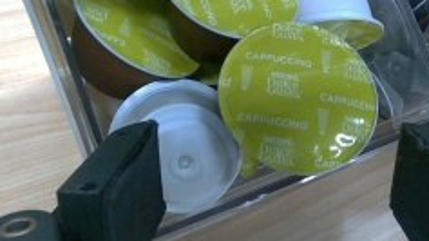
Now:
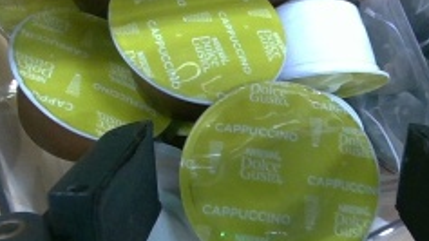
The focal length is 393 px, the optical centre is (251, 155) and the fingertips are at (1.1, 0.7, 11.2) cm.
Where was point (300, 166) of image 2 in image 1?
[314, 86]
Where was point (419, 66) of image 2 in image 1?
[409, 25]
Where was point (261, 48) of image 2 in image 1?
out of view
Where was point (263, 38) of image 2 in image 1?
out of view
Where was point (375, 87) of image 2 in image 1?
[371, 42]
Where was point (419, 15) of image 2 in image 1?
out of view
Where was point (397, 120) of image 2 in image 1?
[390, 74]
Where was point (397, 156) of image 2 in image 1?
[392, 108]
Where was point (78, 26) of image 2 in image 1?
out of view
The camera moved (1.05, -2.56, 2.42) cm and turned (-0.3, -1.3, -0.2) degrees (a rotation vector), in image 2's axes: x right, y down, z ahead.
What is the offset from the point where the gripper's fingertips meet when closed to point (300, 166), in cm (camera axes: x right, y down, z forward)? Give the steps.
Same point in image 1: (314, 86)
Lens distortion: small
Without the rotation = (314, 86) rotated by (0.3, 1.3, 0.2) degrees = (323, 84)
Shift in y = 84 - 166 = -82 px
Pixels from centre = 84 - 155 = -71 px
Depth = (focal length × move down - pixels from centre × move ahead) / shift = (393 × (-2.56) - (-71) × 2.42) / (-82) = (-1006.08 - (-171.82)) / (-82) = -834.26 / (-82) = 10.2 cm
Right of the camera = (x - centre x) × depth / focal length = (300 - 251) × 10.2 / 393 = 1.3 cm
Down from the camera = (y - centre y) × depth / focal length = (166 - 155) × 10.2 / 393 = 0.3 cm
Offset = (right, down, depth) - fingertips = (1.3, 0.3, 10.2) - (1.1, 0.7, 11.2) = (0.2, -0.4, -1.0) cm
Is that point where the fingertips would close? yes
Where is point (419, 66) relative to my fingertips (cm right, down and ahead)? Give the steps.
Same point in image 1: (409, 25)
Lens distortion: small
Without the rotation = (409, 25) rotated by (0.3, 1.3, 0.2) degrees = (420, 22)
Shift in y = 22 - 66 = -44 px
Pixels from centre = 22 - 155 = -133 px
Depth = (focal length × move down - pixels from centre × move ahead) / shift = (393 × (-2.56) - (-133) × 2.42) / (-44) = (-1006.08 - (-321.86)) / (-44) = -684.22 / (-44) = 15.6 cm
Right of the camera = (x - centre x) × depth / focal length = (419 - 251) × 15.6 / 393 = 6.7 cm
Down from the camera = (y - centre y) × depth / focal length = (66 - 155) × 15.6 / 393 = -3.5 cm
Offset = (right, down, depth) - fingertips = (6.7, -3.5, 15.6) - (1.1, 0.7, 11.2) = (5.6, -4.2, 4.4) cm
Is that point where the fingertips would close? no
